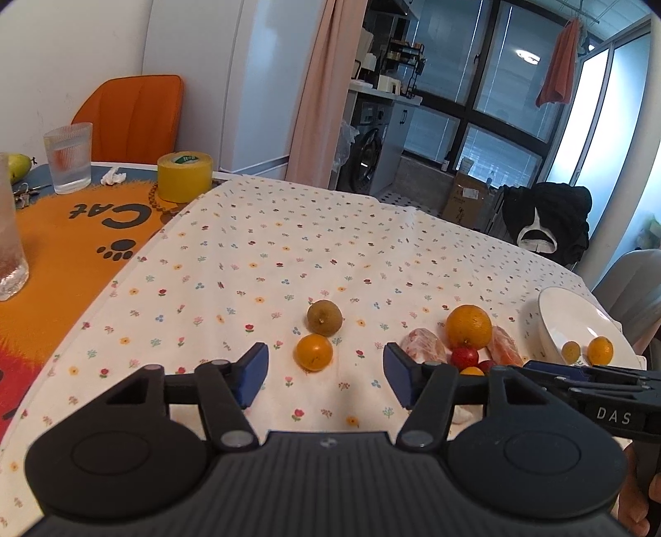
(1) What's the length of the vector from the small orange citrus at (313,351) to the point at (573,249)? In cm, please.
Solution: approx 124.8 centimeters
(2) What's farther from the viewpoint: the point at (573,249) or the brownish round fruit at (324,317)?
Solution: the point at (573,249)
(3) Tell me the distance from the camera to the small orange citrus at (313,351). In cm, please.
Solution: Roughly 20.2 centimeters from the viewpoint.
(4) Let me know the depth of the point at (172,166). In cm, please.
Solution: Close to 34.3 centimeters.
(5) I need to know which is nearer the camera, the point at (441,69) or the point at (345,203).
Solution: Going with the point at (345,203).
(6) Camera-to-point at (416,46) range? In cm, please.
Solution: The depth is 205.7 centimeters.
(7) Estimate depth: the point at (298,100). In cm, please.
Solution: Its depth is about 99.2 centimeters.
